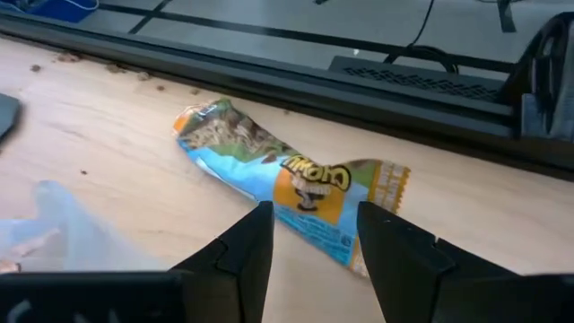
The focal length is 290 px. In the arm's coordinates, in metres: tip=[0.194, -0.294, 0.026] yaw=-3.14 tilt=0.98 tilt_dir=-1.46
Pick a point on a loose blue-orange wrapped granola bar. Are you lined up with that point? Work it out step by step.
Loose blue-orange wrapped granola bar: pixel (291, 183)
Where the gripper would land if lowered vertically: (319, 228)
Offset right in the image ≈ -0.010 m
Offset up in the image ≈ 0.016 m
Image right, in the arm's axes = (cos(yaw), sin(yaw)) = (cos(-3.14), sin(-3.14)) = (-1.000, -0.002)
Image up, in the arm's axes = (-sin(yaw), cos(yaw)) = (0.002, -1.000)
Move = offset right × image right + offset up × image up = -0.010 × (-1.000, -0.002) + 0.016 × (0.002, -1.000) = (0.010, -0.016) m
New position = tip + move = (0.194, -0.294) + (0.010, -0.016) = (0.204, -0.310) m
Length of the move = √(0.010² + (-0.016)²) = 0.019 m
Lined up (within 0.02 m)? 0.019 < 0.02, so yes
